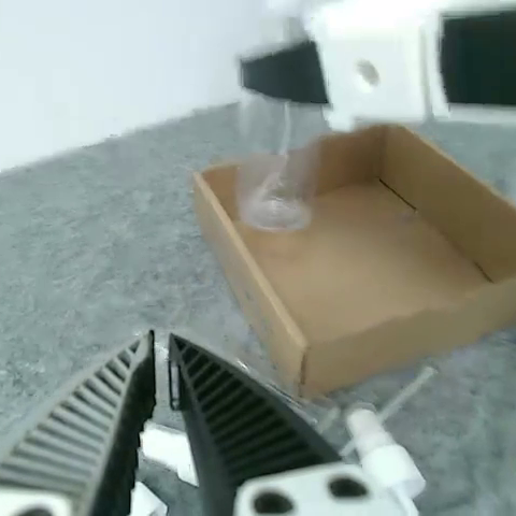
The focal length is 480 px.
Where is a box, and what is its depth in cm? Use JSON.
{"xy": [370, 258], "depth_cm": 34.3}
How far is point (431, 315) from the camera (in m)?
0.248
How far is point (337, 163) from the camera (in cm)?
37.5
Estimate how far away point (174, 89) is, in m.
0.490
